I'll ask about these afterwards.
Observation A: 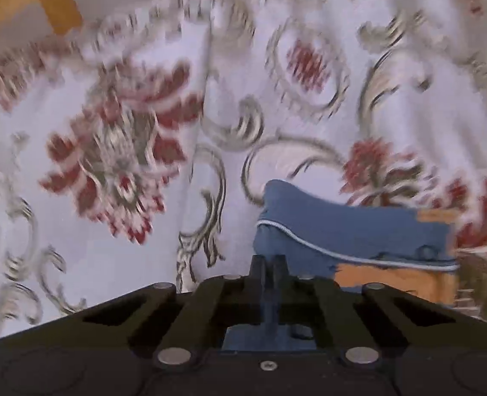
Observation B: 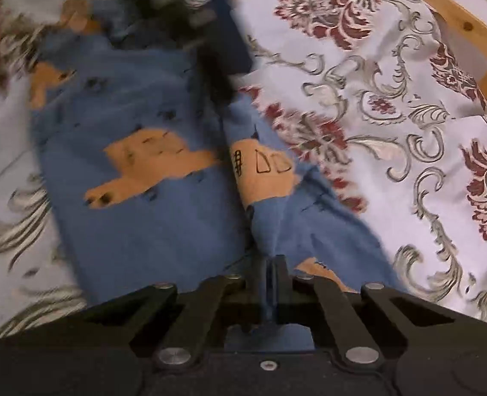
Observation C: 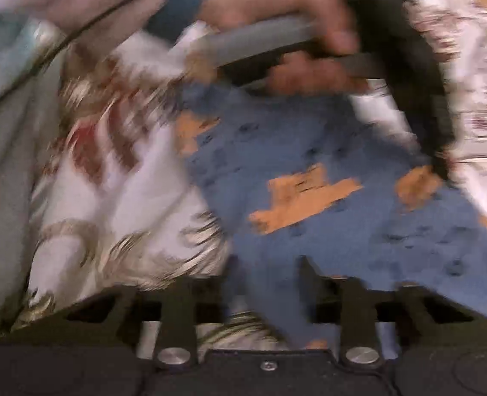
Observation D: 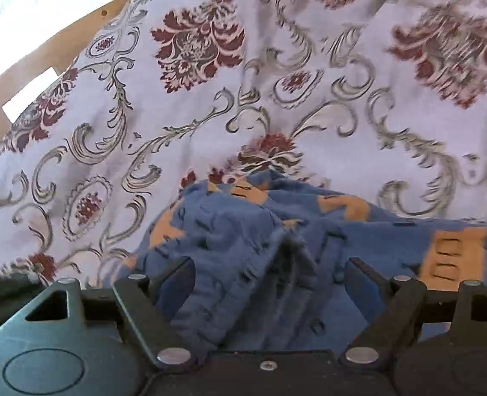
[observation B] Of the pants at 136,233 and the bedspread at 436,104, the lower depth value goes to the pants.
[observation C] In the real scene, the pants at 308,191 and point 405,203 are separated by 7.5 cm, point to point.
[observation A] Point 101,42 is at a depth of 33.1 cm.
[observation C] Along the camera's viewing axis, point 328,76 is 20.0 cm out.
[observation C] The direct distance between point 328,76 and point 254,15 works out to 6.9 cm.
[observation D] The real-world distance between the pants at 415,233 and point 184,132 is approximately 29.9 cm.
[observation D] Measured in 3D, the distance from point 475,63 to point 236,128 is 28.1 cm.
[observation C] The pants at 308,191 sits 22.3 cm from the camera.
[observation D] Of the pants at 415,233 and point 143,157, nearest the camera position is the pants at 415,233.
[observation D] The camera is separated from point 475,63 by 25.1 cm.
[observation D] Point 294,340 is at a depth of 17.2 cm.
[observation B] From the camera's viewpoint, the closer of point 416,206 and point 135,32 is point 135,32.
